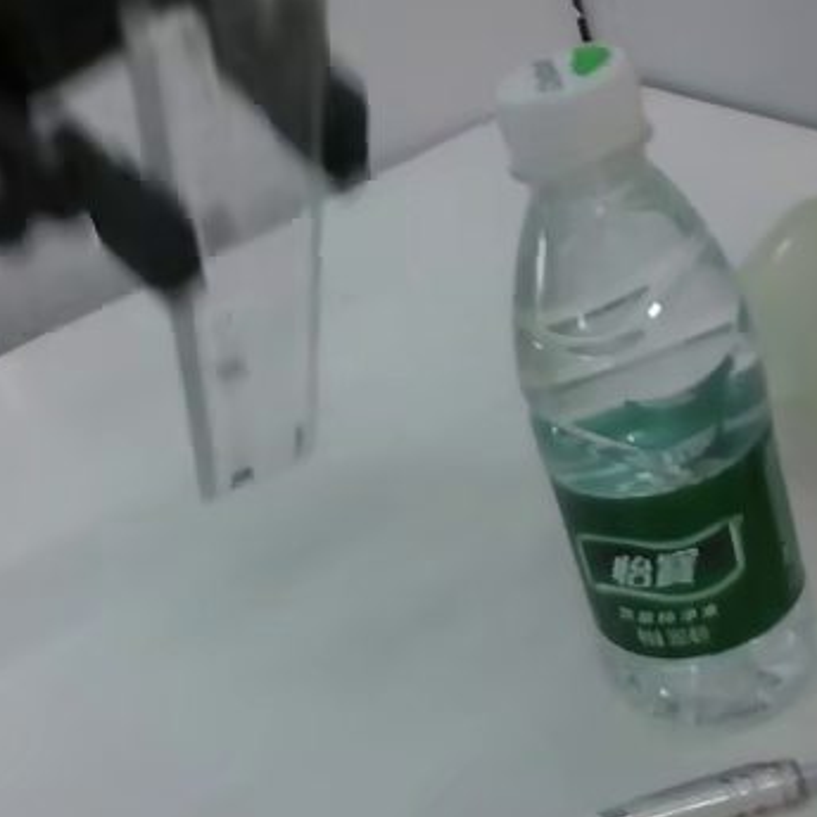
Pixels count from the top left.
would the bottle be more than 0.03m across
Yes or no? yes
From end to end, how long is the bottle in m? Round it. about 0.18m
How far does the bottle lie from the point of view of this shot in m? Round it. about 0.34m
